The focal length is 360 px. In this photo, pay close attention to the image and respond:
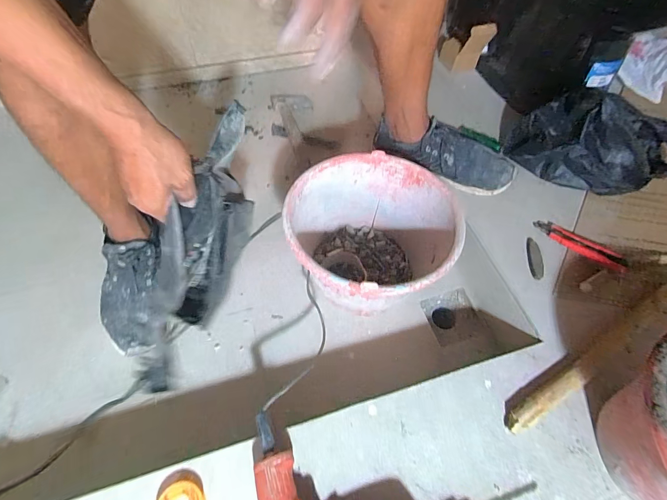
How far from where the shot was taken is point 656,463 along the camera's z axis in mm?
366

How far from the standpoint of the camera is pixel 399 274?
740mm

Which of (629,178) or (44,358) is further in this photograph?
(629,178)

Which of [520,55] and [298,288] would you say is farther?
[520,55]

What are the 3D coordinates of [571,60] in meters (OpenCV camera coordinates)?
(0.513, -0.408, 0.775)

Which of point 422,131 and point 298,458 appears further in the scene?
point 422,131

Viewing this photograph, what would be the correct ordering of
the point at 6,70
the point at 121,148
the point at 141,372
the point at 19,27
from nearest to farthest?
the point at 19,27, the point at 121,148, the point at 6,70, the point at 141,372

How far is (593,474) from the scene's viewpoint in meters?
0.470

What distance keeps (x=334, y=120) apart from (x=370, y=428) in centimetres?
84.4

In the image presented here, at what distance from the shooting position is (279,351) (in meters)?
0.649

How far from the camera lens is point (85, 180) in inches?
21.31

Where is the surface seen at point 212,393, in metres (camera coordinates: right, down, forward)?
(-0.202, 0.240, 0.600)

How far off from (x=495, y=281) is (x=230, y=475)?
0.516 metres

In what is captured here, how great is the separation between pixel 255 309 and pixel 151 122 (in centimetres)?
42.2

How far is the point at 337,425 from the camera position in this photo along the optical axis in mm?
479

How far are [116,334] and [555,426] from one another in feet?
2.305

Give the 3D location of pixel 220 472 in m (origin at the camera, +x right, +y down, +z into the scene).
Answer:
(-0.139, 0.273, 0.441)

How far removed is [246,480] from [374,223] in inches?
20.41

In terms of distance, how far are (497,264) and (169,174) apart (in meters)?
0.554

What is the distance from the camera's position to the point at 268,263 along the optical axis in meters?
0.760

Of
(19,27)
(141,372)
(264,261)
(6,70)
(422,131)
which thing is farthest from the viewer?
(264,261)

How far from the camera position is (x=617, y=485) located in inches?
18.24

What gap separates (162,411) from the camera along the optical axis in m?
0.576
